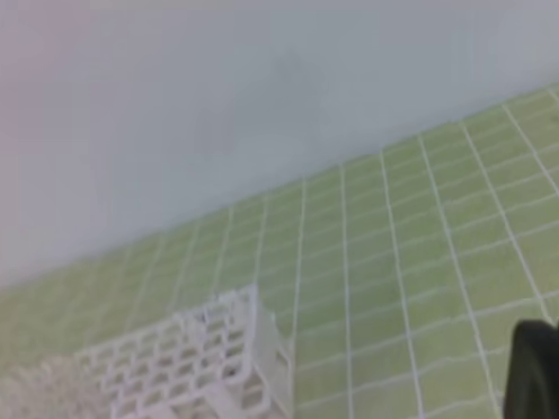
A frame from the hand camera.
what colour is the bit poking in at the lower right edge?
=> black
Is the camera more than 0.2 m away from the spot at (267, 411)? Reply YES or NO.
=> YES.
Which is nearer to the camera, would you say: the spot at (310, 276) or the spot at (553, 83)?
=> The spot at (310, 276).
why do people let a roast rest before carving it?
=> resting helps the meat hold on to its juices when you cut it.
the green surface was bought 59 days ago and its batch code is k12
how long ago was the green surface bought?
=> it was bought 59 days ago.
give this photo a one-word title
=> workspace
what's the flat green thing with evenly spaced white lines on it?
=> a gridded mat
